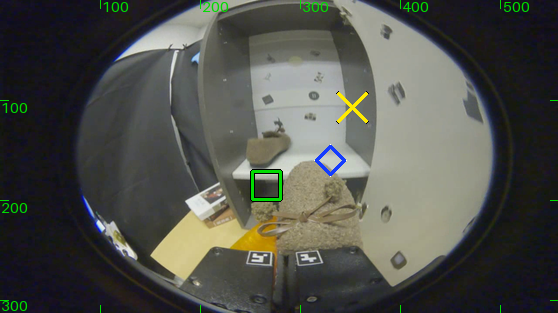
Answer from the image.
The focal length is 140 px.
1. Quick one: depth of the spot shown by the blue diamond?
37.1 cm
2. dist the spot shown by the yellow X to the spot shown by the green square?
49.6 cm
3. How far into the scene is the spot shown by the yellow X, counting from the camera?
38.0 cm
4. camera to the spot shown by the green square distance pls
62.4 cm
